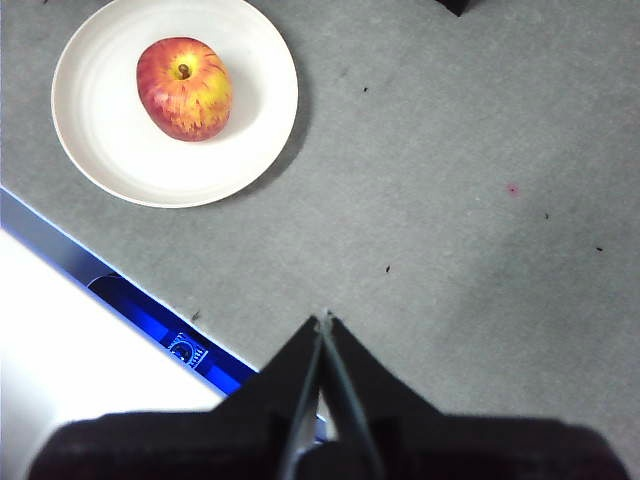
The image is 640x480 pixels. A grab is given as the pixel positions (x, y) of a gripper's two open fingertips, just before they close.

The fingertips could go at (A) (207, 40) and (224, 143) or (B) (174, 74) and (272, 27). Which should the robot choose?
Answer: A

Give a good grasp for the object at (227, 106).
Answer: [[135, 118], [241, 73]]

